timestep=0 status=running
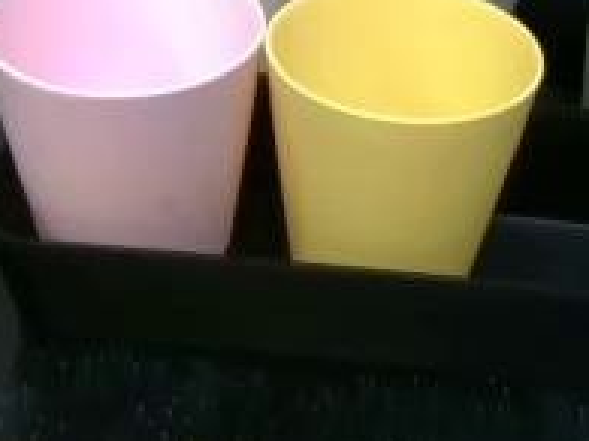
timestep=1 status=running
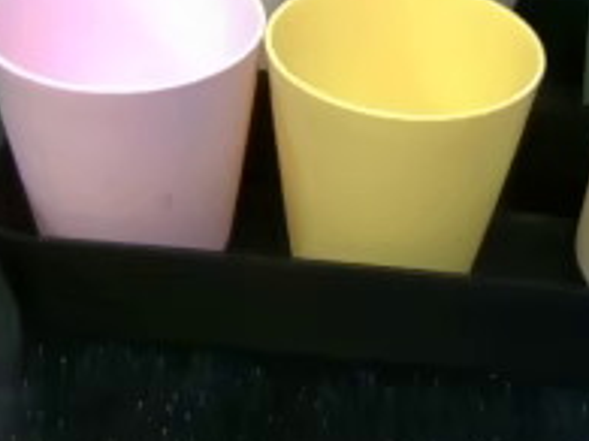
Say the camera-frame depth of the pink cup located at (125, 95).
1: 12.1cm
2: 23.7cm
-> 2
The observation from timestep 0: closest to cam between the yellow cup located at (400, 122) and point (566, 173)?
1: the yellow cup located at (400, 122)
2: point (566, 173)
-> 1
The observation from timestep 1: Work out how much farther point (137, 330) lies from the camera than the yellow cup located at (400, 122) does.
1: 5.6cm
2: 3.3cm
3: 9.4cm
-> 1
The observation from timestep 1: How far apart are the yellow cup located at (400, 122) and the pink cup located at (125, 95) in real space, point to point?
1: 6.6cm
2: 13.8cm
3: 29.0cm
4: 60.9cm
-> 1
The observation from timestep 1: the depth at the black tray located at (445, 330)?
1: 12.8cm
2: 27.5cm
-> 2
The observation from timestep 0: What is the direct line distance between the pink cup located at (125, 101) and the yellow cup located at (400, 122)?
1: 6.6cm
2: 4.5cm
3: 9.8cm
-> 1
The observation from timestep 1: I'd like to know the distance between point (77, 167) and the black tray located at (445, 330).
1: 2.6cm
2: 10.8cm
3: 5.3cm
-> 2
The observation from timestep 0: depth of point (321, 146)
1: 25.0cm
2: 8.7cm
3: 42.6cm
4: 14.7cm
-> 1
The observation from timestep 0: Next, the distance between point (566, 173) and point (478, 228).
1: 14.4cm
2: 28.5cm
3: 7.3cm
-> 3
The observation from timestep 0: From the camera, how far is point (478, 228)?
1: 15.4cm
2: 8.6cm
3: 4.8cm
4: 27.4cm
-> 4
